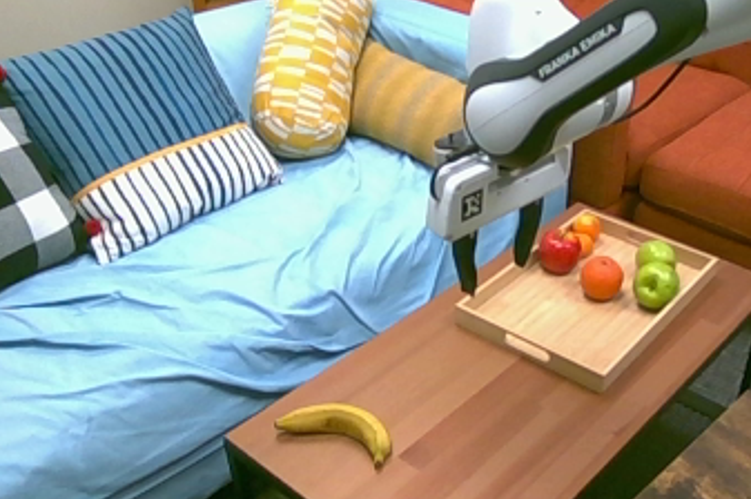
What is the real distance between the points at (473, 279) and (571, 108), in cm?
32.5
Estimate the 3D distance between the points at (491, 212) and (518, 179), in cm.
5.0
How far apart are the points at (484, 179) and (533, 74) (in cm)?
21.1
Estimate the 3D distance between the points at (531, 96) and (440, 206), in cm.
20.9
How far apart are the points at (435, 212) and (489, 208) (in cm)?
6.7
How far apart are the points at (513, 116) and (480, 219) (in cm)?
21.5
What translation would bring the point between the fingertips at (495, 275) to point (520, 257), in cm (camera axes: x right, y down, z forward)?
3.0, -2.2, 1.7
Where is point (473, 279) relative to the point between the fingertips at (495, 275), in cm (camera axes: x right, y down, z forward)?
-2.7, 0.5, -4.8
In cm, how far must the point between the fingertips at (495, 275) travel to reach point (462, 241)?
9.8
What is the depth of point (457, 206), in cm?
92.1
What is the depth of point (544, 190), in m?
1.02
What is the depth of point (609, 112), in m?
0.83
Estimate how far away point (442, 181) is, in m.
0.91
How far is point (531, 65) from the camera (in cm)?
73.7
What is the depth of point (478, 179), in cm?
92.5
